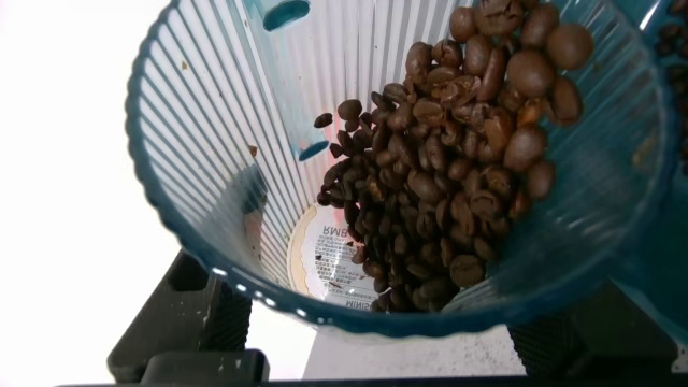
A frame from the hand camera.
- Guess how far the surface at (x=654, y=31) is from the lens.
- 6.7 inches.
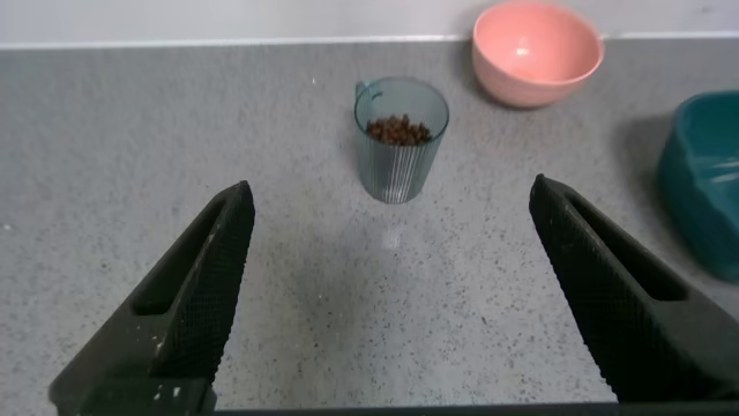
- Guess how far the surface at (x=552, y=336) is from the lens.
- 13.3 inches.
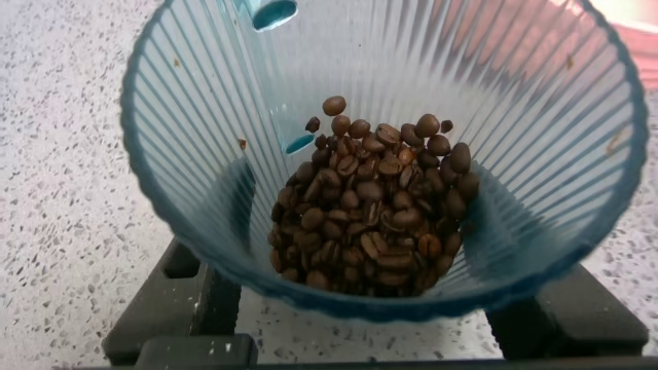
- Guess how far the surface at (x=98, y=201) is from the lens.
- 6.8 inches.
